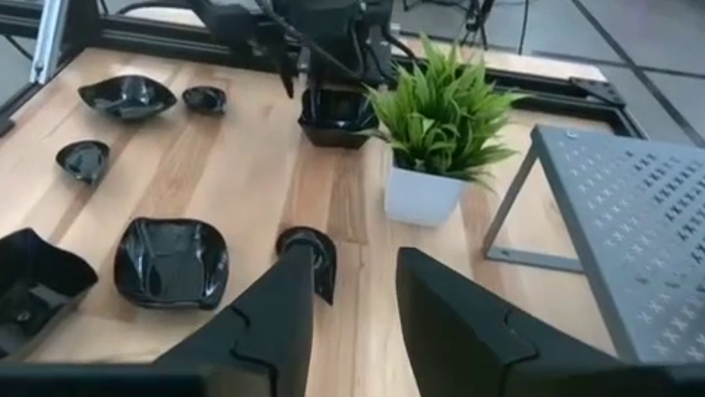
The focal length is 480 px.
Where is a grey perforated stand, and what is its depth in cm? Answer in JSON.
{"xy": [656, 198], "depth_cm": 30.0}
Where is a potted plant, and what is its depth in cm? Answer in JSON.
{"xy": [442, 114], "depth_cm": 37.9}
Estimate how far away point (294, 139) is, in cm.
55.3
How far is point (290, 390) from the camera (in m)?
0.071
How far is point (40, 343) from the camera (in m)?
0.331
